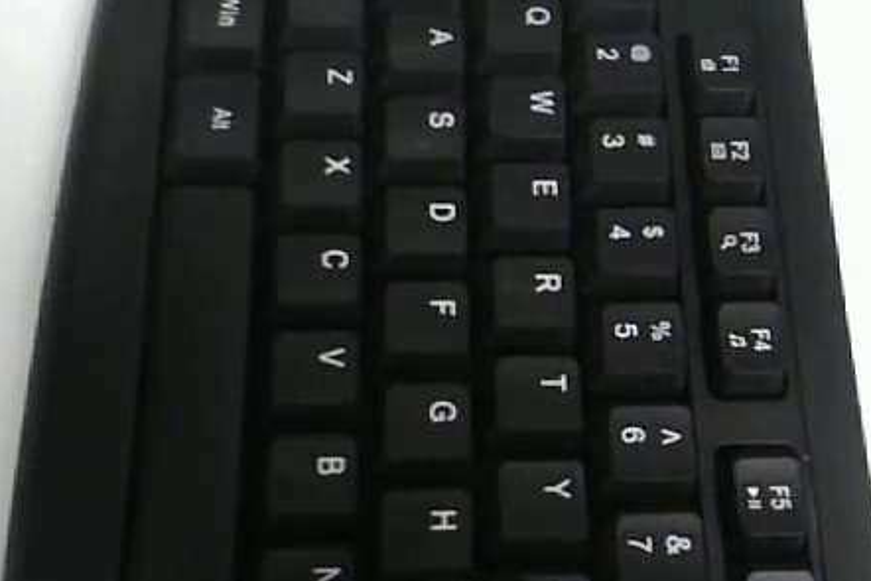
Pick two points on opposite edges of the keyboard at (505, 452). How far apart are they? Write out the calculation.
Physical size ≈ 14.5 cm
Opposite edges: (20, 469), (859, 440)
Size in the image = sqrt((859 - 20)^2 + (469 - 440)^2) = 840 px
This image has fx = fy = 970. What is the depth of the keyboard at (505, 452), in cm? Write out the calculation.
Distance = focal length * physical size / size in the image = 970 * 14.5 / 840 = 16.7 cm
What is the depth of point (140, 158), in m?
0.181
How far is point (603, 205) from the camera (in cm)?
18.1
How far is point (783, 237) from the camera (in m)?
0.181
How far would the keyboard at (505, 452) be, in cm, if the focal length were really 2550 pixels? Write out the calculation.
Distance = focal length * physical size / size in the image = 2550 * 14.5 / 840 = 44.0 cm
